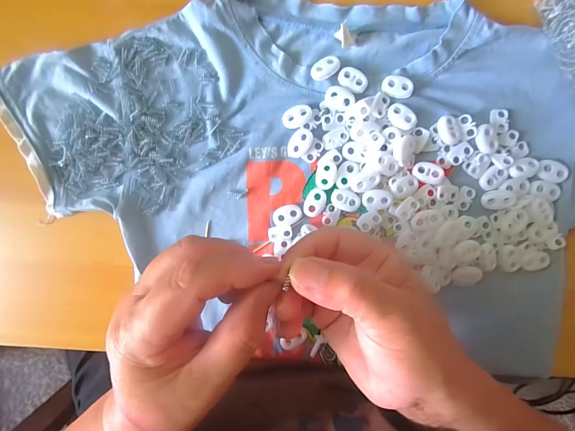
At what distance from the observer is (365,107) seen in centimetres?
23.2

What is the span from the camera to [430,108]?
239 millimetres

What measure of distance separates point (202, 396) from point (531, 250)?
253 millimetres

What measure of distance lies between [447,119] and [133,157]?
0.238m

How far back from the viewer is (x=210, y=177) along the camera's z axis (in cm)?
24.4

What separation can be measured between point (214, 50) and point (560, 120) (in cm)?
26.2

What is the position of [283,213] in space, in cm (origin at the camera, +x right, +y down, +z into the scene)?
(-0.3, -0.1, 24.6)

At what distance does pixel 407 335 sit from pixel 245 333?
0.075 m

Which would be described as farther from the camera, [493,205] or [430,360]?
[493,205]

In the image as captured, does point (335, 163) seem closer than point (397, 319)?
No

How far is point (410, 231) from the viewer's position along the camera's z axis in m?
0.244

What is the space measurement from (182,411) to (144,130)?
0.191 meters

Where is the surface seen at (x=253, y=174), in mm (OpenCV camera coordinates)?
(-26, -31, 246)

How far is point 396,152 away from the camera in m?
0.231

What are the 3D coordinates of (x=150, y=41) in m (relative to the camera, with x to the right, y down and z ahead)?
(-0.102, -0.129, 0.236)

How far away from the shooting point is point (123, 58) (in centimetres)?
23.6

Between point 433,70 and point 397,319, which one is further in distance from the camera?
point 433,70

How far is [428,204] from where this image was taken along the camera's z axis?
24.6 cm

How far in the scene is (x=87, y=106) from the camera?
0.792ft

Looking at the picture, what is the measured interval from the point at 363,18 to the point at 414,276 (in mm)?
189

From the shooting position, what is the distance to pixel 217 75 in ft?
0.785
